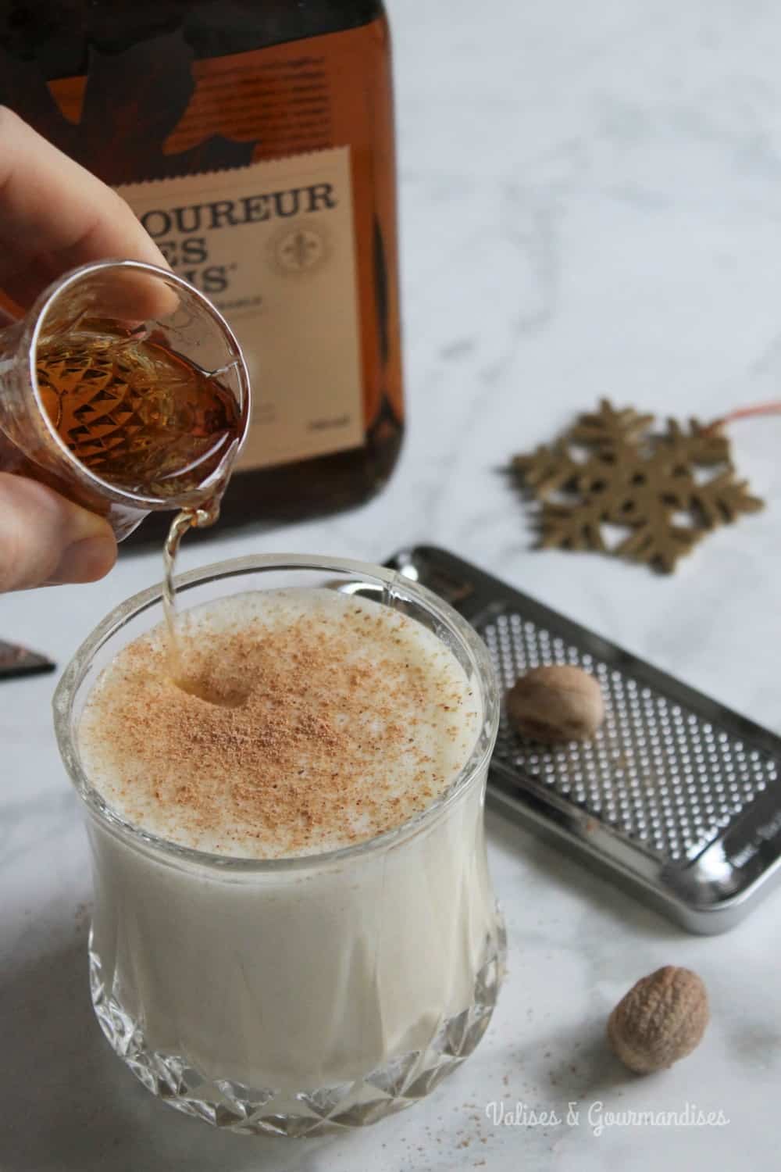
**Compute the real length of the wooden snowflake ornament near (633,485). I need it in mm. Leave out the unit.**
67

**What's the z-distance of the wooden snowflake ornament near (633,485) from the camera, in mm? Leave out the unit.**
618

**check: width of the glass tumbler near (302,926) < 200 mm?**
yep

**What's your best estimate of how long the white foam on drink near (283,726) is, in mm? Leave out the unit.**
77

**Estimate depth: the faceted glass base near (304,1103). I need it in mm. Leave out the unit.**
449

